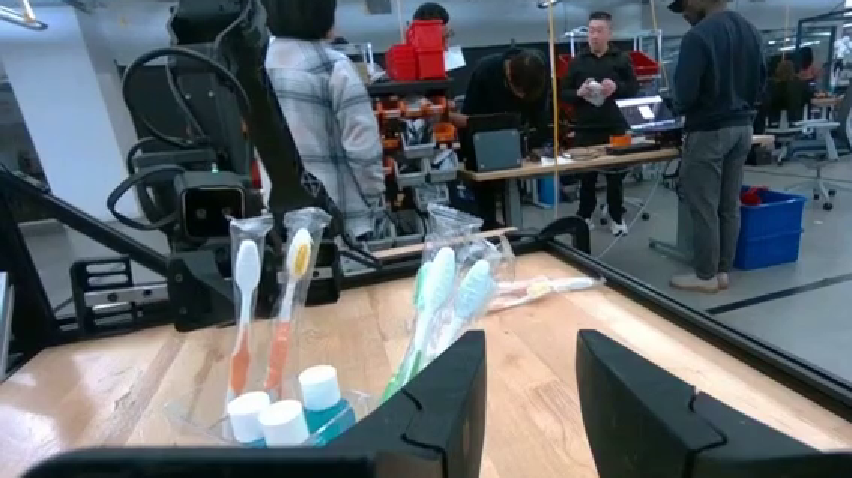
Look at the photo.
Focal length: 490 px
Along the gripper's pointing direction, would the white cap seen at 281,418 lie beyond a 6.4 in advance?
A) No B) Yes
A
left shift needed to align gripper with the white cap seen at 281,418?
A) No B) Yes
B
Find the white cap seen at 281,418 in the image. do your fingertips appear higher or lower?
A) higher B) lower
A
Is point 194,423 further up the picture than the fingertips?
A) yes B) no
B
